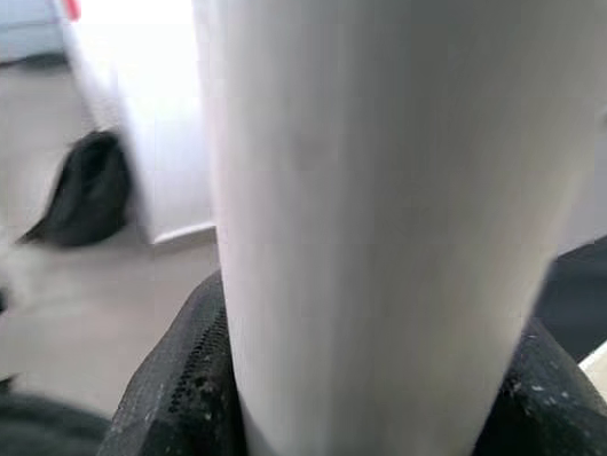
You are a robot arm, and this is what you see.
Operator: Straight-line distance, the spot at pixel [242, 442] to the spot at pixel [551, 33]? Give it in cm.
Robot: 6.2
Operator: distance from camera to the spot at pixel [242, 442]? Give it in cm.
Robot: 6.6
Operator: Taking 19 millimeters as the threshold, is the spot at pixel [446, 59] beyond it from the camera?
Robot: Yes.
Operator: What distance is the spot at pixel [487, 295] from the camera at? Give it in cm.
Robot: 5.7
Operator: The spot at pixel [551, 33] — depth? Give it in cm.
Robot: 4.1
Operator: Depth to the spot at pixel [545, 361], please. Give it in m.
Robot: 0.062
